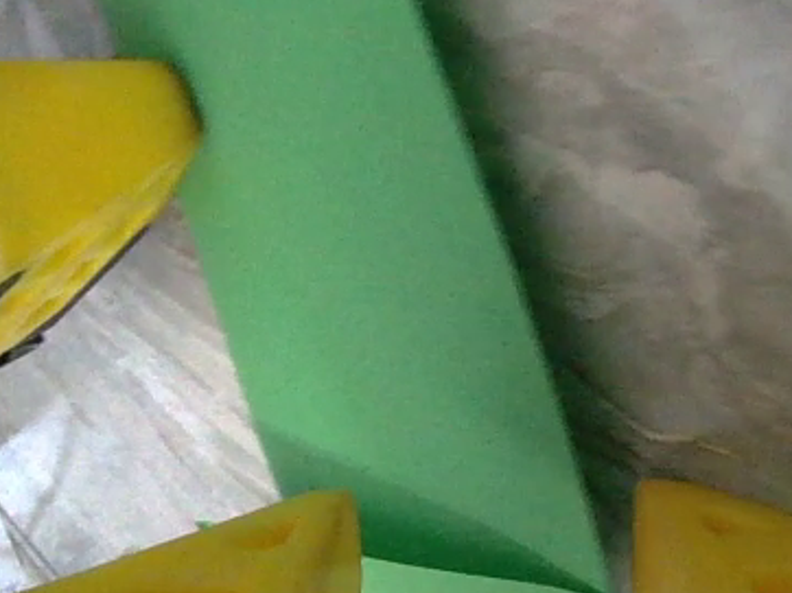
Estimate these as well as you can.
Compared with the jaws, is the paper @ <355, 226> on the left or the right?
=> left
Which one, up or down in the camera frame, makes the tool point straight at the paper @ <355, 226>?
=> up
